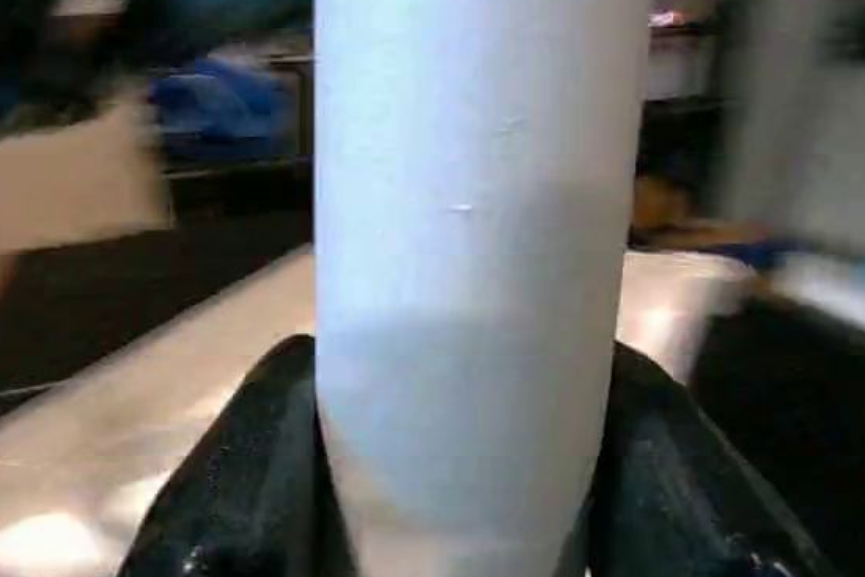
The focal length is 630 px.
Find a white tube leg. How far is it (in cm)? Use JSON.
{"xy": [482, 52], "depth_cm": 6.2}
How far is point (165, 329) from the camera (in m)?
0.549
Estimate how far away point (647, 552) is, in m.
0.074
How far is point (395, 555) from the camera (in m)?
0.080
